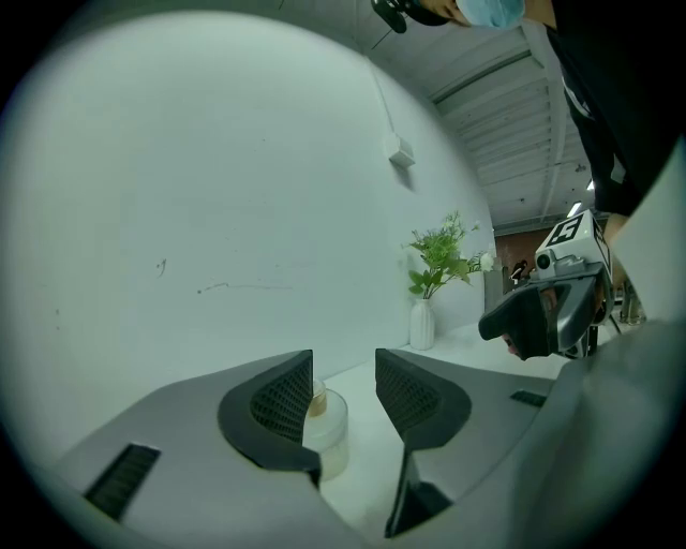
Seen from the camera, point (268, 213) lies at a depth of 0.256 m.
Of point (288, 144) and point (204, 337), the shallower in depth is point (204, 337).
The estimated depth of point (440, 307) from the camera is 0.555 m.
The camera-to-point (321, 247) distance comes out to 0.307 m.
